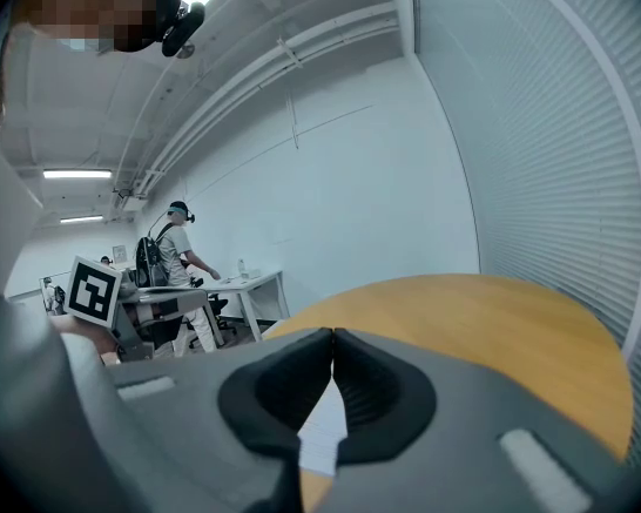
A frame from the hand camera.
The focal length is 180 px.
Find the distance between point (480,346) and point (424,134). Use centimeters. The distance is about 165.8 centimeters.
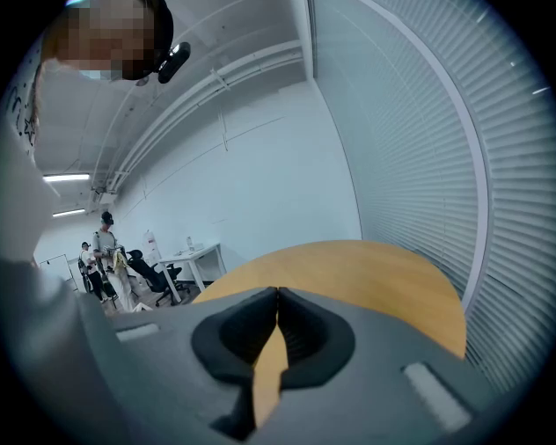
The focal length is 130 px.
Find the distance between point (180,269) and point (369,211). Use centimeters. The distance is about 293.0 centimeters.
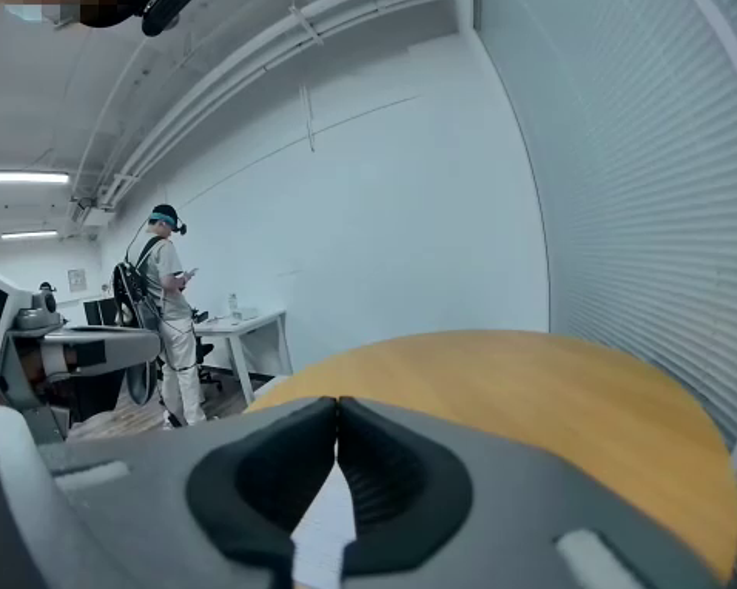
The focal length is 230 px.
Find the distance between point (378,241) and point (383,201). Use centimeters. The distance is about 28.7 centimeters.
